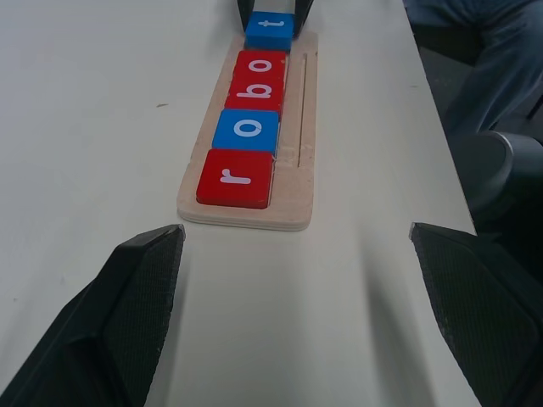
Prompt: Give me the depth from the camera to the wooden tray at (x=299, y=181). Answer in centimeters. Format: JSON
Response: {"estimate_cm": 14.9}

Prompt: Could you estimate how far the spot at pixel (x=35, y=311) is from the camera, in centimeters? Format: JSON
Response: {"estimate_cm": 12.1}

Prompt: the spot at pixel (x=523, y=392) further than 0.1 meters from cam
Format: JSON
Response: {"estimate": false}

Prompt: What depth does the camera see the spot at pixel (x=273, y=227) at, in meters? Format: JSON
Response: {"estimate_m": 0.141}

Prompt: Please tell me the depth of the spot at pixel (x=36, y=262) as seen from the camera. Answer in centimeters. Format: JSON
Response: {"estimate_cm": 13.4}

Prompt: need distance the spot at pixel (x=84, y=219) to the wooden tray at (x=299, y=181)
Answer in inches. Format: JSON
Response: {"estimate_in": 3.9}

